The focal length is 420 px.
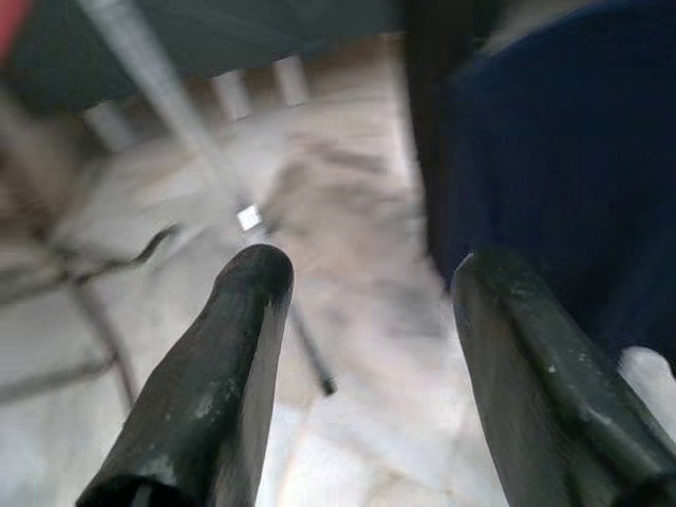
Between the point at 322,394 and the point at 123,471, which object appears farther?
the point at 322,394

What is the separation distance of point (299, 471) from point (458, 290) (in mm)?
763

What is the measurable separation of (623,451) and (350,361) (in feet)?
2.665

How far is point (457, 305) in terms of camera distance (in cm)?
10.4

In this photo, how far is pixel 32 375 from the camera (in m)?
0.909

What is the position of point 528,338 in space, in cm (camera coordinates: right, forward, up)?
(3.0, 6.8, -1.3)

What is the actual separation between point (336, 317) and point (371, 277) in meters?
0.124

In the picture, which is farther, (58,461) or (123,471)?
(58,461)

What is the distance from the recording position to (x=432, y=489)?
2.344 feet

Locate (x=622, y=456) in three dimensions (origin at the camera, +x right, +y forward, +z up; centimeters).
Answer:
(4.5, 6.7, -3.2)

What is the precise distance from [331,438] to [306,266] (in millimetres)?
385

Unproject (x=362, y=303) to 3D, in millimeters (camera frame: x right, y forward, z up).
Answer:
(50, 924, -105)

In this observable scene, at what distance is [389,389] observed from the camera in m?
0.820

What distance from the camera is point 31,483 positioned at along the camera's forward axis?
2.617ft

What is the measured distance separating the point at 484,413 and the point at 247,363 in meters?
0.049

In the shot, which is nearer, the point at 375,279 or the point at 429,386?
the point at 429,386

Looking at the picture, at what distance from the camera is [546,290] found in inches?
3.06

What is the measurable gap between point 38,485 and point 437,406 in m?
0.771

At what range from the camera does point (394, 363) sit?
2.775ft

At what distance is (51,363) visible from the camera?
917mm

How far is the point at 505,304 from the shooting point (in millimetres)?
76
